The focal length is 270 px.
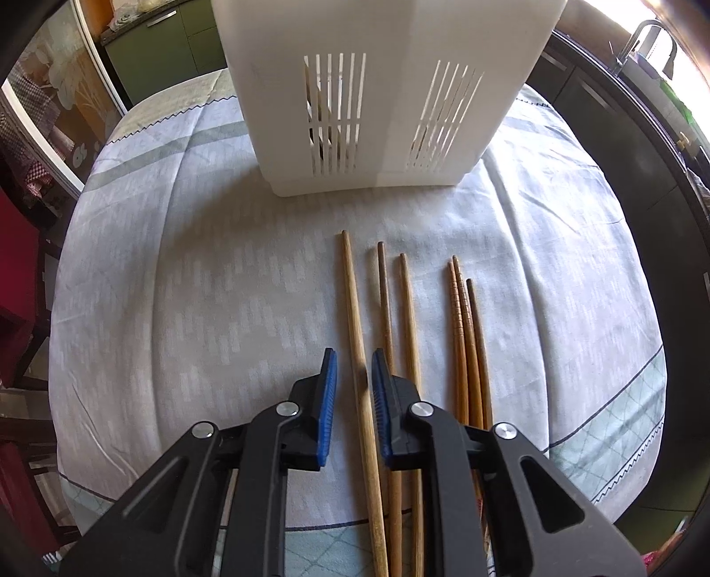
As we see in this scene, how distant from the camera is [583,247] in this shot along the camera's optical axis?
16.9cm

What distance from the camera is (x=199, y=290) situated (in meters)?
0.14

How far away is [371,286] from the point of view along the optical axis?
148 millimetres

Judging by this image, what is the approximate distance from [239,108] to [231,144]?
0.178 ft

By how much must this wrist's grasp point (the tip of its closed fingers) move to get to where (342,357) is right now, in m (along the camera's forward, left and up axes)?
(0.005, 0.005, 0.001)

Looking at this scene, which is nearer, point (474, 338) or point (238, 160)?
point (474, 338)

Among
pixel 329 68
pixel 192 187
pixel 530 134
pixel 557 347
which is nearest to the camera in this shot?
pixel 329 68

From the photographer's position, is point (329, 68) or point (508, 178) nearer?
point (329, 68)

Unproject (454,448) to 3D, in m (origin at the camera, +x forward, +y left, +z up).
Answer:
(0.060, -0.027, -0.042)

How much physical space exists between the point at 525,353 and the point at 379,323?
0.308 ft

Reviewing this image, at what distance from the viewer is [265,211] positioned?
0.522ft

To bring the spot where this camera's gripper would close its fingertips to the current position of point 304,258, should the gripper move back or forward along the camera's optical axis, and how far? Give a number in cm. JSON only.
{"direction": "forward", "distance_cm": 2.0}

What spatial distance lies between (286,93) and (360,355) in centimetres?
12.6

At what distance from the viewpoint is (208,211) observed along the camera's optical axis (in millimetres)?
158

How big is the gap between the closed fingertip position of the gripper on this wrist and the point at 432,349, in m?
0.04

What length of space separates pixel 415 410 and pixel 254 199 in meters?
0.15

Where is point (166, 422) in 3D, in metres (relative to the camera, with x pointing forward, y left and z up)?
(0.116, 0.107, -0.076)

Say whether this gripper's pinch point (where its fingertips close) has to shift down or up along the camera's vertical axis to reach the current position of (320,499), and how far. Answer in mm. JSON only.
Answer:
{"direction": "down", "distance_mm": 74}

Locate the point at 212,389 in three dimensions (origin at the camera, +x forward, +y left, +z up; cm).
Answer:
(12.6, 7.5, -5.2)

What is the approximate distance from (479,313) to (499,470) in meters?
0.10

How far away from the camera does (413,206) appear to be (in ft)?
0.54

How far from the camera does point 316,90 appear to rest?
90 mm

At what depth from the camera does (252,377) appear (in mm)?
129

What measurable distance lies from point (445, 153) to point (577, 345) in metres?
0.16

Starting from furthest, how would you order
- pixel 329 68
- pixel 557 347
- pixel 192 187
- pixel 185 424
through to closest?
pixel 192 187 → pixel 557 347 → pixel 185 424 → pixel 329 68

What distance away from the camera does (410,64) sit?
0.08 m

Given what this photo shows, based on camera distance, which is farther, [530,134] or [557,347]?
[530,134]
